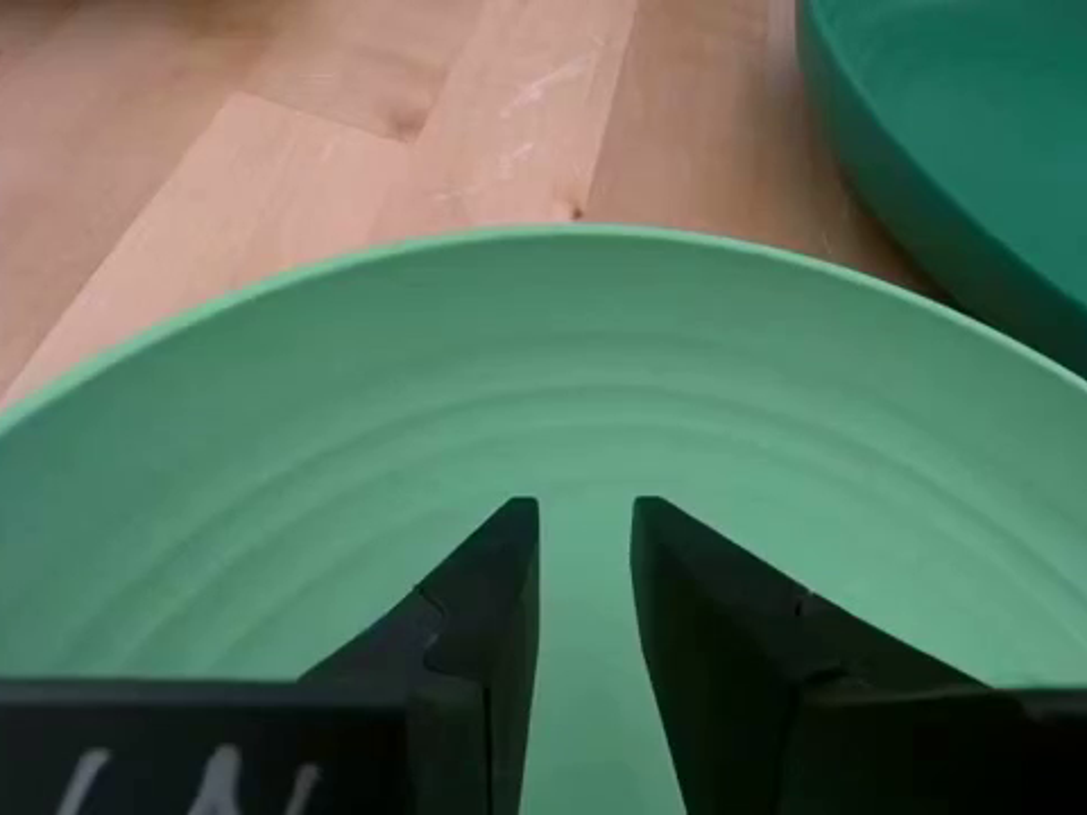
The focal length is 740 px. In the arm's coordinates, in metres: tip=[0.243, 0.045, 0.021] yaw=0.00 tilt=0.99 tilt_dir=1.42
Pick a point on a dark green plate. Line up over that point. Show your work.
Dark green plate: at (1029, 114)
Spot straight below the gripper: (556, 589)
Gap right in the picture: about 0.179 m
Gap up in the picture: about 0.192 m
Picture right, in the arm's axes = (cos(yaw), sin(yaw)) = (cos(0.00), sin(0.00)) = (1.000, 0.000)
Picture up, in the arm's axes = (-sin(yaw), cos(yaw)) = (0.000, 1.000)
Move = gap right * picture right + gap up * picture up = 0.179 * (1.000, 0.000) + 0.192 * (0.000, 1.000) = (0.179, 0.192) m
Target = tip + move = (0.243, 0.045) + (0.179, 0.192) = (0.422, 0.237) m
Length of the move = sqrt(0.179^2 + 0.192^2) = 0.262 m
Already lined up (within 0.02 m)? 0.262 >= 0.02, so no
